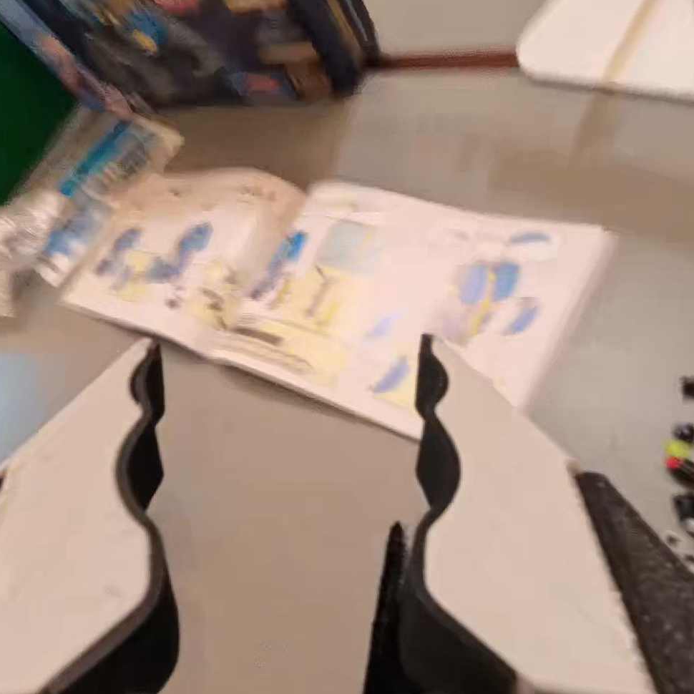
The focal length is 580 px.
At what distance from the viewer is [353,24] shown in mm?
416

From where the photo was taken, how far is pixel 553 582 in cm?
7.3

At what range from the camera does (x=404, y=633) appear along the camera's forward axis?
0.074 m

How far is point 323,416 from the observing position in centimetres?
29.9

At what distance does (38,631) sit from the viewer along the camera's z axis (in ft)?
0.201

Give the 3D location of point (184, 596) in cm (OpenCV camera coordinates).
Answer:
(-8.3, 12.7, 27.5)

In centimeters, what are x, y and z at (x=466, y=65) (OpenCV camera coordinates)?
(7.3, -17.7, 39.7)

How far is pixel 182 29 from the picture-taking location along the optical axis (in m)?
0.427

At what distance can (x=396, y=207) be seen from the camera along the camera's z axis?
1.123ft

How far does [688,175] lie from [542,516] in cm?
26.5

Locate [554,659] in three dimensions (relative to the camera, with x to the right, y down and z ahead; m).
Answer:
(0.023, 0.035, 0.064)

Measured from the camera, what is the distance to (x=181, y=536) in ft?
0.965

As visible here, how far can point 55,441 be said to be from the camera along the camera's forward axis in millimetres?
92
